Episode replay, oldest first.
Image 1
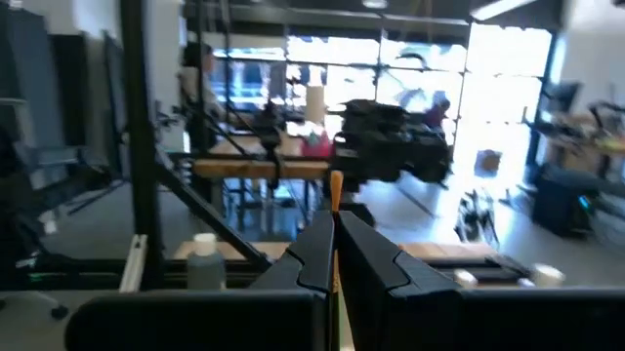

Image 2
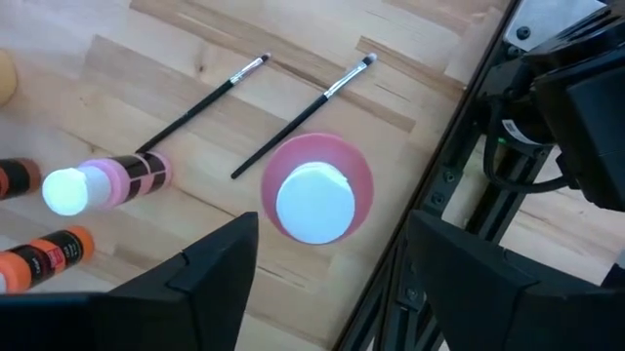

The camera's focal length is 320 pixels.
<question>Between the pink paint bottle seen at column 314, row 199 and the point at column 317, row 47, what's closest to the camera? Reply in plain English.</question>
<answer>Looks like the pink paint bottle seen at column 314, row 199.</answer>
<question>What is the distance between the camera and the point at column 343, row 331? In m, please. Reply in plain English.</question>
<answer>0.29 m from the camera.</answer>
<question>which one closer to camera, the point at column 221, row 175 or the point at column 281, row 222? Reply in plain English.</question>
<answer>The point at column 281, row 222, by the look of it.</answer>
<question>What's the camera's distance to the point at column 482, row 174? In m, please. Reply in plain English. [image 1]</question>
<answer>About 4.08 m from the camera.</answer>
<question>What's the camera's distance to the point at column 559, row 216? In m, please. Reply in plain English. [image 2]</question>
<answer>I'd say 0.27 m.</answer>
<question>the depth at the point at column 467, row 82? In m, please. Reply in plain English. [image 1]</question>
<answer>3.96 m.</answer>
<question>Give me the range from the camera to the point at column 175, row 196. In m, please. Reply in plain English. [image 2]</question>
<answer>0.28 m or so.</answer>
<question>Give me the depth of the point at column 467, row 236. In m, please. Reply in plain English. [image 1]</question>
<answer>Approximately 2.25 m.</answer>
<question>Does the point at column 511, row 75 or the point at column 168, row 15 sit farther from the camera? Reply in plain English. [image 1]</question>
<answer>The point at column 511, row 75 lies farther out.</answer>
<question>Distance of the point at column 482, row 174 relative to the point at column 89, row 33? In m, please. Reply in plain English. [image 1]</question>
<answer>It's about 4.76 m.</answer>
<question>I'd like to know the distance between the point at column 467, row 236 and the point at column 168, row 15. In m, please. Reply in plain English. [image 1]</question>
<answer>3.52 m</answer>
